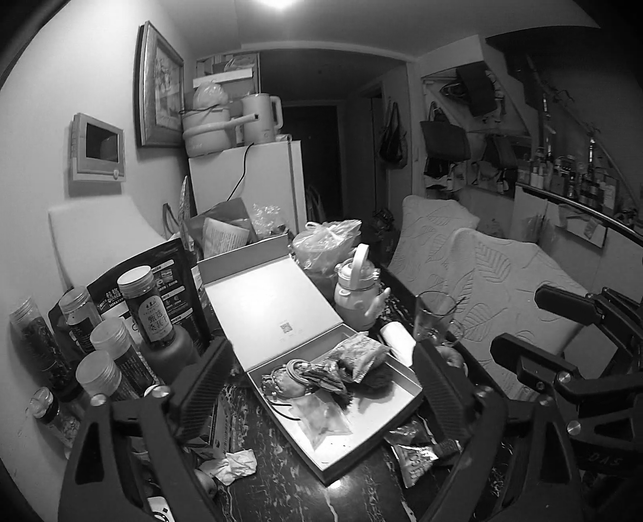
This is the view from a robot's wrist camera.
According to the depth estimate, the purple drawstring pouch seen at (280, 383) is 39.6 centimetres from the camera.
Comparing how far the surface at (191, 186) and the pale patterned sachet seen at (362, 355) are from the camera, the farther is the surface at (191, 186).
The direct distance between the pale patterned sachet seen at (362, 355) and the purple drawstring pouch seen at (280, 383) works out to 14.9 centimetres.
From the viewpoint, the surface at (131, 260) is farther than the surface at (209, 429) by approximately 7.0 centimetres.
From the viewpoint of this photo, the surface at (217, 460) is 26.7 centimetres away.
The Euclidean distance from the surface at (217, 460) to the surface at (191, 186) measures 110.0 centimetres.
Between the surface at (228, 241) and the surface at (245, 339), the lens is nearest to the surface at (245, 339).
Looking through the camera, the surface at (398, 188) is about 229.0 centimetres away.
